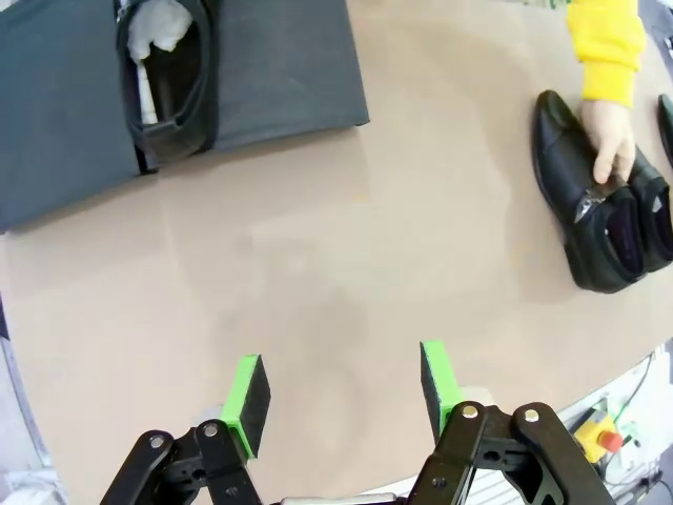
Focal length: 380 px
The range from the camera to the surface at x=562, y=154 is 40 cm.
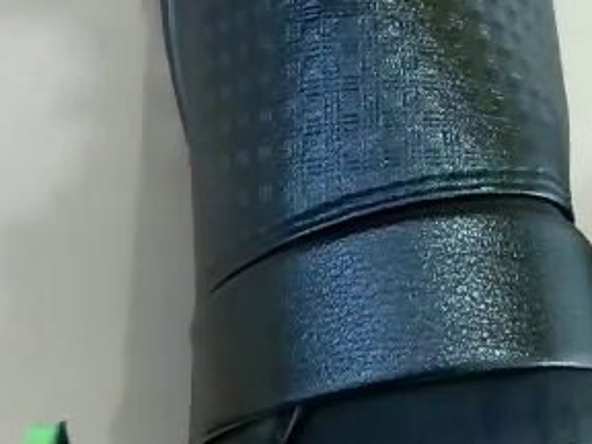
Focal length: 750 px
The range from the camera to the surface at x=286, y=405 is 10 cm.
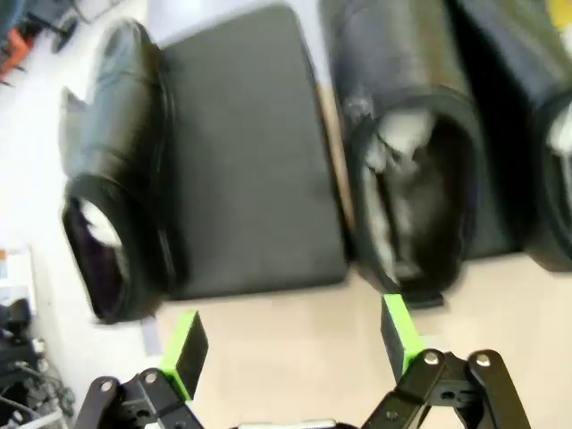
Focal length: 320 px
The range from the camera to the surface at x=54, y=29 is 175 cm.
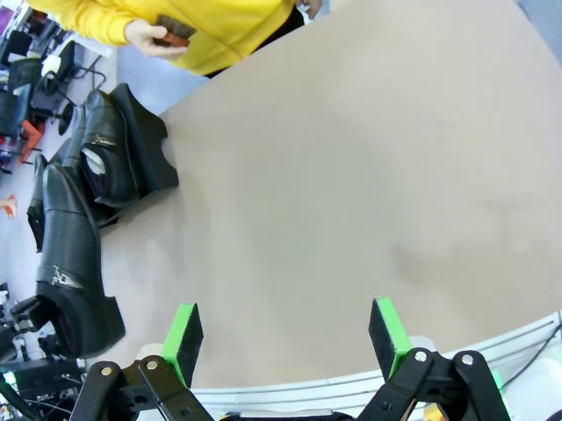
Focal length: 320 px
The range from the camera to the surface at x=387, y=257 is 44 cm.
